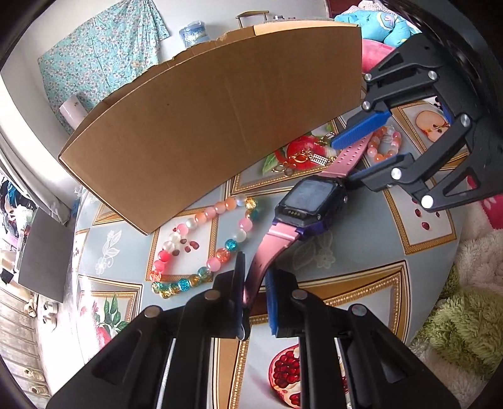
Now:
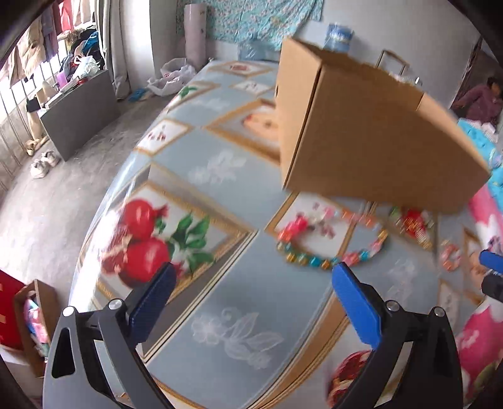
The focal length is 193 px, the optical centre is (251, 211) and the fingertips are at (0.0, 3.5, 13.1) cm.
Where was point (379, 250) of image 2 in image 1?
[253, 224]
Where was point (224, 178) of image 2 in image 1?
[113, 256]
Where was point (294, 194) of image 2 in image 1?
[156, 233]
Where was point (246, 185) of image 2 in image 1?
[125, 251]
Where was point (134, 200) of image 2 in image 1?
[82, 309]
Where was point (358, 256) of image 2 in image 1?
[224, 251]
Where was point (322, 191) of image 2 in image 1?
[176, 212]
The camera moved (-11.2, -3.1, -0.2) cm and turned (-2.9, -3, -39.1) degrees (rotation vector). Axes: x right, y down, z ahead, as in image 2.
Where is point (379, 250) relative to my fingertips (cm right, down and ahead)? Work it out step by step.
Match in image 1: (253, 224)
Lens distortion: too large to triangulate
Depth by eye ≈ 15.1 cm
Right of the camera ≈ 12.0 cm
Down from the camera ≈ 3.6 cm
Offset = (right, down, depth) - fingertips = (12.0, 3.6, 15.1) - (0.0, 3.5, 13.1) = (12.0, 0.1, 2.0) cm
If I closed now, would that point be between the fingertips? no
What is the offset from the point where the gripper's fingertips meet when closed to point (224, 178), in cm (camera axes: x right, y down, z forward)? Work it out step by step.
Match in image 1: (113, 256)
Lens distortion: too large to triangulate
Depth by eye ≈ 17.8 cm
Right of the camera ≈ -2.6 cm
Down from the camera ≈ -3.2 cm
Offset = (right, down, depth) - fingertips = (-2.6, -3.2, 17.8) - (0.0, 3.5, 13.1) = (-2.6, -6.7, 4.7) cm
If I closed now, would that point be between the fingertips? no
